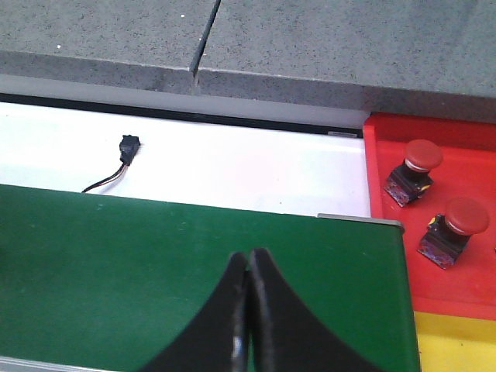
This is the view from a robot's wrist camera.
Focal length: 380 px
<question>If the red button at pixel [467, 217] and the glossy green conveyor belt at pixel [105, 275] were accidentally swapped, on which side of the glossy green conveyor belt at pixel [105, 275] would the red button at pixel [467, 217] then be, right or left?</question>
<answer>Left</answer>
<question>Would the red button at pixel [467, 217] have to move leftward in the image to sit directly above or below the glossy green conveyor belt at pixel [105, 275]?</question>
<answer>Yes</answer>
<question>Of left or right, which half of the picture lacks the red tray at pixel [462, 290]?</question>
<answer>Left</answer>
